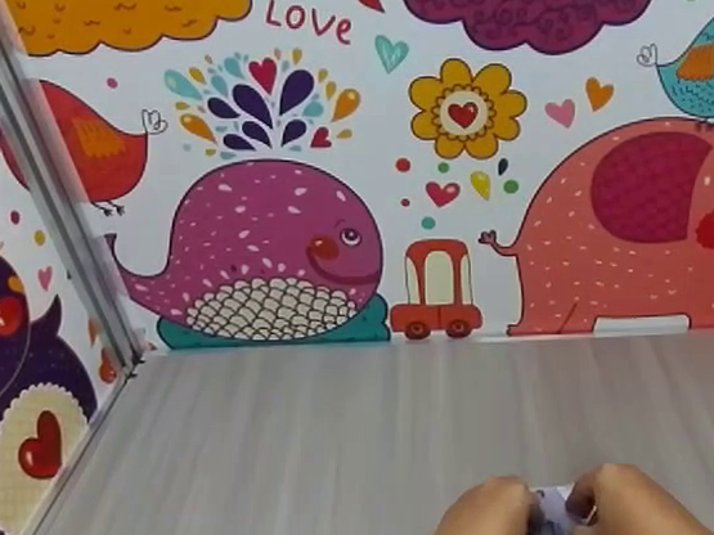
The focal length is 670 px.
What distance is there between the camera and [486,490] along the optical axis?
0.614 m

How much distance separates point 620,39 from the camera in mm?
740

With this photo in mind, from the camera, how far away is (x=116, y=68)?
858 millimetres

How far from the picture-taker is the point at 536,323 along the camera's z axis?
973mm

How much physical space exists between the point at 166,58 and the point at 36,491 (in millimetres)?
557

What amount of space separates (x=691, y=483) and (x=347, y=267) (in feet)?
1.731

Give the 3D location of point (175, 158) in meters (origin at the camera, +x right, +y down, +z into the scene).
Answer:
(-0.226, -0.140, 0.912)

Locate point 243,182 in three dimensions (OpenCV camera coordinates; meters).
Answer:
(-0.143, -0.111, 0.916)

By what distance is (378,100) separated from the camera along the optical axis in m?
0.827

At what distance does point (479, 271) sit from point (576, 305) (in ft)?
0.504

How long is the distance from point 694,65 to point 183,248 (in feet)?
2.329

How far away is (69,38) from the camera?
2.754ft

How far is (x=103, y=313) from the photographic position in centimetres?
103.4

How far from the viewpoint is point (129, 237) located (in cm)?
98.6

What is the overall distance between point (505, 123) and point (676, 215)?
0.267 metres

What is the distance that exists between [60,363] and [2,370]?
0.106 meters

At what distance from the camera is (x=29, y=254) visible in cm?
92.0

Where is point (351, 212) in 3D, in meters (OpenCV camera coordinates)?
(-0.005, -0.074, 0.914)
